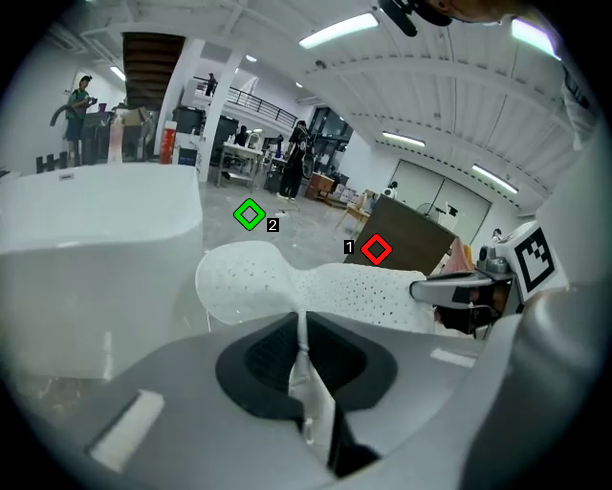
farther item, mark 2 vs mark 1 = Mark 2
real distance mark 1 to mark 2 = 1.51 meters
